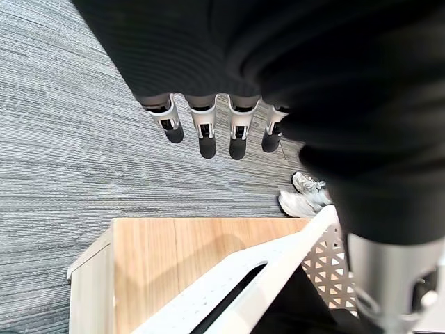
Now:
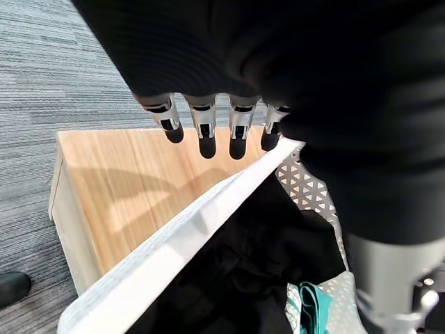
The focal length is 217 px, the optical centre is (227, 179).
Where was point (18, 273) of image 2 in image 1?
[16, 333]
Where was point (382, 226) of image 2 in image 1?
on the gripper
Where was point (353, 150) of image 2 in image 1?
on the gripper
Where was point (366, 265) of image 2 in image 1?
on the gripper
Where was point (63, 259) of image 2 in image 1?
[65, 325]
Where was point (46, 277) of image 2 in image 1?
out of view
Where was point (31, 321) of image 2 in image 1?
out of view
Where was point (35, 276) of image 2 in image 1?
out of view
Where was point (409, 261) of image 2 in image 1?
on the gripper
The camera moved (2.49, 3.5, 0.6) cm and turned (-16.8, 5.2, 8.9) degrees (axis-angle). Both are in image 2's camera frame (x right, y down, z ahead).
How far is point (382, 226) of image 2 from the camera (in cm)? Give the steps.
Match in image 1: it moves with the camera, so can't triangulate
Estimated depth ≈ 6.5 cm
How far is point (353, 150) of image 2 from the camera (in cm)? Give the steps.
Match in image 1: it moves with the camera, so can't triangulate
Estimated depth ≈ 5.9 cm
